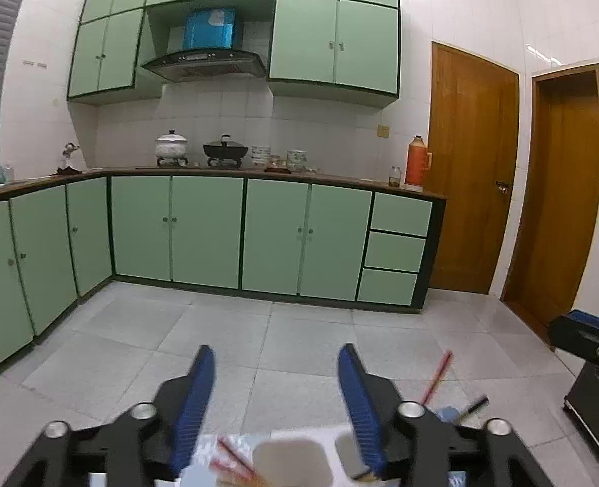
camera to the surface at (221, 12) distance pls 5.4 feet
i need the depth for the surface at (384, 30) 5.1 feet
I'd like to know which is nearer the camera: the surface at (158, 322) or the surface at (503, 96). The surface at (158, 322)
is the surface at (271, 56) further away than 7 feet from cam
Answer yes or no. No
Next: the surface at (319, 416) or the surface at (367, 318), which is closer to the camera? The surface at (319, 416)
